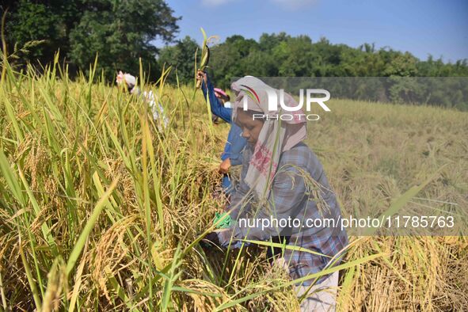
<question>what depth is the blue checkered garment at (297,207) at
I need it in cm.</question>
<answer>222.6 centimeters</answer>
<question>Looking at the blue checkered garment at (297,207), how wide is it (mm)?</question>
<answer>477 millimeters</answer>
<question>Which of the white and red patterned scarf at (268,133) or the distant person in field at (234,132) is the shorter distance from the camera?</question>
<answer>the white and red patterned scarf</answer>
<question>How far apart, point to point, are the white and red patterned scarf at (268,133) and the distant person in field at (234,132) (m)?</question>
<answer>0.898 meters</answer>
